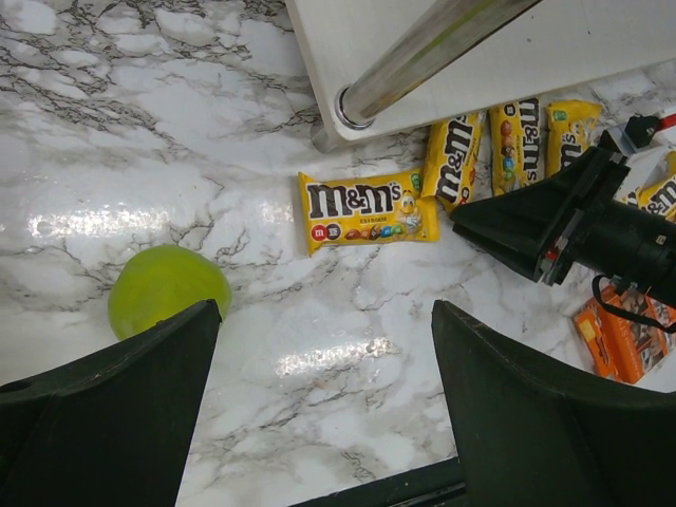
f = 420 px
Subtracting the camera distance of the green fruit at (165, 279) from that of the orange pack at (625, 348), is the result negative or positive?
positive
Making a collage where they overlap and the real depth order is kept, which of the green fruit at (165, 279) or the orange pack at (625, 348) goes behind?
the orange pack
If the robot grabbed the packet at (372, 210) when it meant to grab the green fruit at (165, 279), did it err to the left or right?
right
Poking the packet at (372, 210) so it drifts toward the green fruit at (165, 279): left or right side, as the camera sees it?
right
